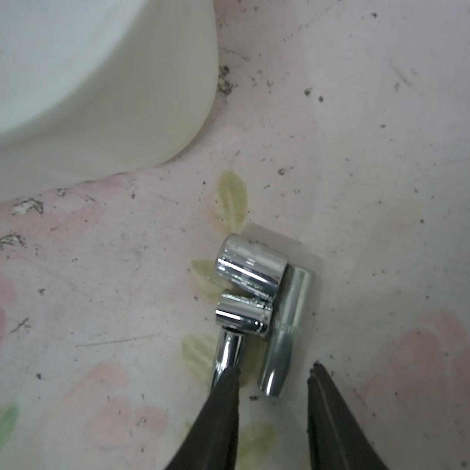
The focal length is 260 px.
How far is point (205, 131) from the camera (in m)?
0.119
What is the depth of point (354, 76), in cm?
11.3
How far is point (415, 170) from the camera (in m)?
0.108
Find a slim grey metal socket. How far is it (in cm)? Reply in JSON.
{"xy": [291, 307], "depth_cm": 10.3}
